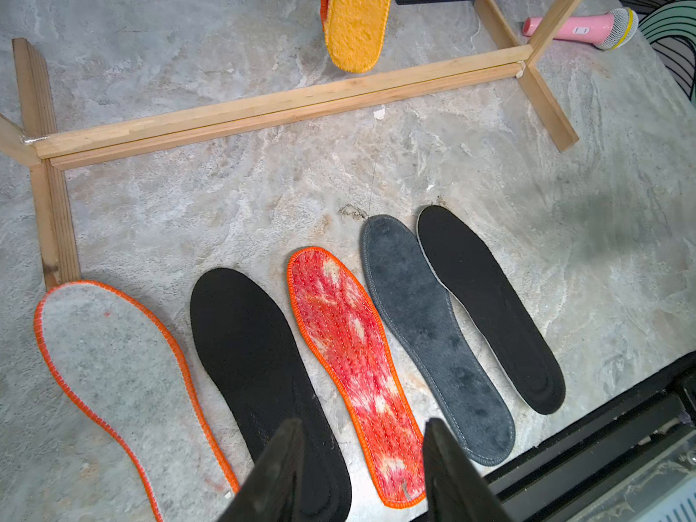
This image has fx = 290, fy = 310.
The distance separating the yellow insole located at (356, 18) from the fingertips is 36.3 centimeters.
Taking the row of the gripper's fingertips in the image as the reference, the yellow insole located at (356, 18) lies above it.
